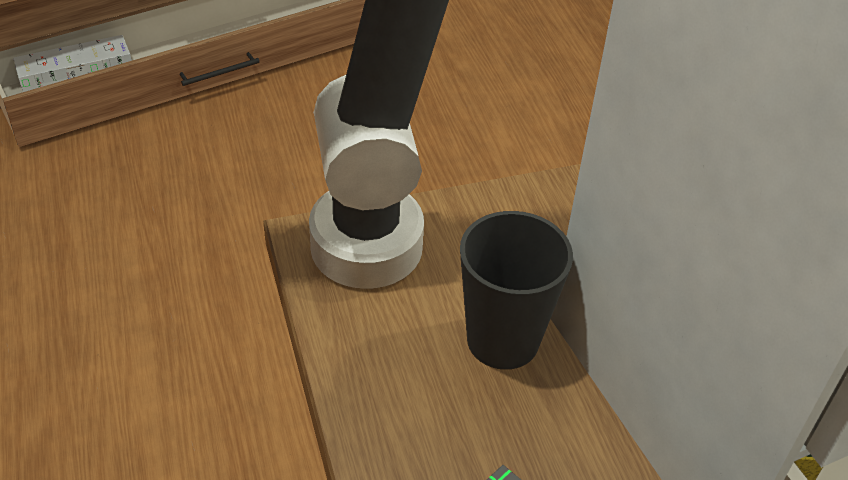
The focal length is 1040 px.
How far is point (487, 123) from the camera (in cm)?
212.7
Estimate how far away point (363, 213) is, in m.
0.699
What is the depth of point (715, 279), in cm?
52.3
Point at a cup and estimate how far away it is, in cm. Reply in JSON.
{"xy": [513, 265], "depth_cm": 69.2}
